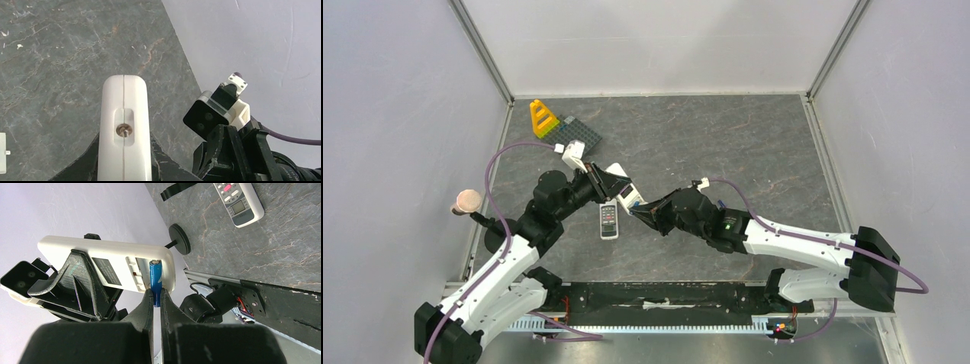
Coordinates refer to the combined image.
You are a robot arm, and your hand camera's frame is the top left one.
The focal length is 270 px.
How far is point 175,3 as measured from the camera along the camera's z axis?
2.721 ft

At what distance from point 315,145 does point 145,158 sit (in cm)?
78.8

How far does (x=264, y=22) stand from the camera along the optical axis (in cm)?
74.5

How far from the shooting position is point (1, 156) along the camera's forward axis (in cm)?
29.7

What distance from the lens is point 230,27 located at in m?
0.79

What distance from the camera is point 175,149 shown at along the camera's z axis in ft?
1.96

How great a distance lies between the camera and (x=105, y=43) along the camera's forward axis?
0.53 meters

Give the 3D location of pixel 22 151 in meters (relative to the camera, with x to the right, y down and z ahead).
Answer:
(-0.173, 0.077, 0.322)

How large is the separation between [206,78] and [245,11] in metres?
0.20

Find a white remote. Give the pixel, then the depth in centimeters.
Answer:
(125, 146), 8.6 centimeters

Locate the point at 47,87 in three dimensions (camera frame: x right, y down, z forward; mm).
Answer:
(-166, -5, 385)

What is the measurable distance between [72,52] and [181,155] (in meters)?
0.33

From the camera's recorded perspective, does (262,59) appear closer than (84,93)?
No

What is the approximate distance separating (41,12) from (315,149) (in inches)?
28.94

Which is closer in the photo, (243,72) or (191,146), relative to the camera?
(191,146)

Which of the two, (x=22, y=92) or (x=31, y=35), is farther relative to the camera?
(x=31, y=35)

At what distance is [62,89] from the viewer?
40.5 centimetres

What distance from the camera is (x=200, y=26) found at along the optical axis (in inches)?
32.54
